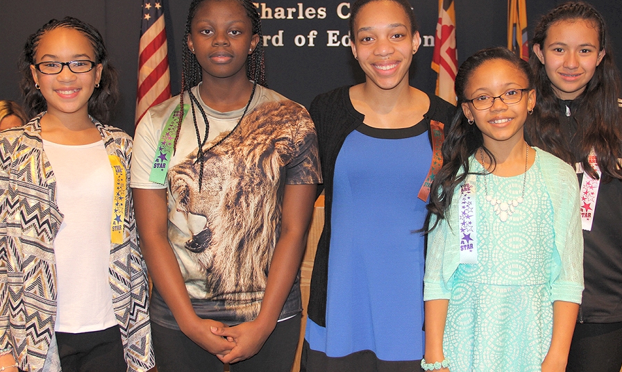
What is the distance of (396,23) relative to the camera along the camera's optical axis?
171 centimetres

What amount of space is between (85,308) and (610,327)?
169cm

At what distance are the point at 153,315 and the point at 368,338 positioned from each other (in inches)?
27.2

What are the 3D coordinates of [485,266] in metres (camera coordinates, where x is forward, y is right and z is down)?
(1.60, 0.53, 0.24)

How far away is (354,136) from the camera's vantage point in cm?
172

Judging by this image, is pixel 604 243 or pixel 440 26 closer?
pixel 604 243

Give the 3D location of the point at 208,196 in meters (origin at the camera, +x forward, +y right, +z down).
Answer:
(1.63, -0.31, 0.03)

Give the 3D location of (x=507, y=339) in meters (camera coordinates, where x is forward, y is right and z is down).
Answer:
(1.58, 0.59, 0.46)

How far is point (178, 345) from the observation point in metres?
1.65

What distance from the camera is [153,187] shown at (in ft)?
5.34

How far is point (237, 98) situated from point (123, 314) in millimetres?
781

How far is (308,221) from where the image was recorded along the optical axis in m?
1.74

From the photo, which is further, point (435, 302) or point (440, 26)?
point (440, 26)

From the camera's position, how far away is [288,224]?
1703 mm

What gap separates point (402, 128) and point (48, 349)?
1.28 meters

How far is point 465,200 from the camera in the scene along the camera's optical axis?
162cm

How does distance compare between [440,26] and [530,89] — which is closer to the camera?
[530,89]

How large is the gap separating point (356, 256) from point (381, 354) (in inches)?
12.4

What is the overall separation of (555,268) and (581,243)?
0.11 meters

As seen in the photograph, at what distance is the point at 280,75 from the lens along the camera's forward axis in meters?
5.10

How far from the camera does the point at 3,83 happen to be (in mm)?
5113
